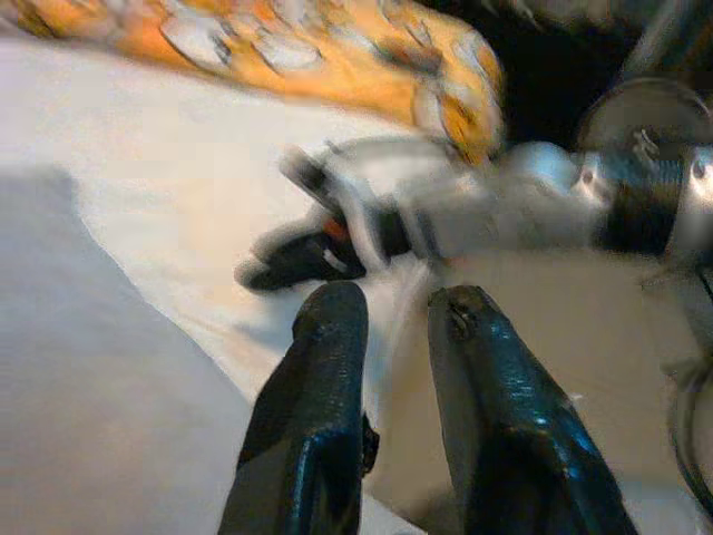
Input: how far is the point at (86, 207) from the point at (690, 164) in real life
Tell me briefly.
Output: ~50.3 centimetres
Input: Is the point at (690, 164) nearer to the camera than the point at (87, 235), or the other way round? Tell me briefly.
Output: The point at (690, 164) is closest.
Input: Who is nearer to the camera, the point at (488, 96) or the point at (71, 255)? Tell me briefly.
Output: The closer one is the point at (71, 255).
Input: What is the distance between the point at (71, 255) and the point at (488, 96), measured point to point? Tell me briefly.
Output: I get 79.7 centimetres.
Input: What distance is the point at (86, 207) from the camera at? Tell me briefly.
Output: 45.7 centimetres.
